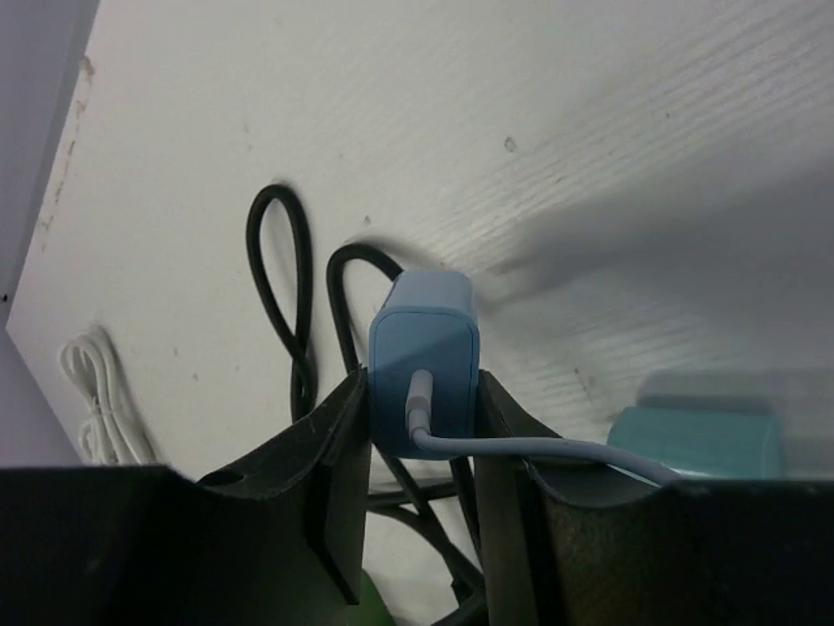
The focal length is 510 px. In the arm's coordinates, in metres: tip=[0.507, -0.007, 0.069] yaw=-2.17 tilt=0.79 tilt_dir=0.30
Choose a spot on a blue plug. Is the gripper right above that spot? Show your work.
Blue plug: at (424, 329)
Where the gripper would land: (517, 322)
Gap right in the picture ≈ 0.009 m, ignoring height (the point only appears left of the landing spot because of the viewpoint)
Gap up in the picture ≈ 0.024 m
Picture right, in the arm's axes = (cos(yaw), sin(yaw)) = (cos(-2.17), sin(-2.17)) = (-0.564, -0.826)
Picture up, in the arm's axes = (-sin(yaw), cos(yaw)) = (0.826, -0.564)
Move = gap right × picture right + gap up × picture up = 0.009 × (-0.564, -0.826) + 0.024 × (0.826, -0.564) = (0.015, -0.021) m
Target = tip + move = (0.507, -0.007) + (0.015, -0.021) = (0.522, -0.028) m
Distance to move = √(0.015² + (-0.021)²) = 0.026 m
Lined up (within 0.02 m)? 0.026 ≥ 0.02, so no
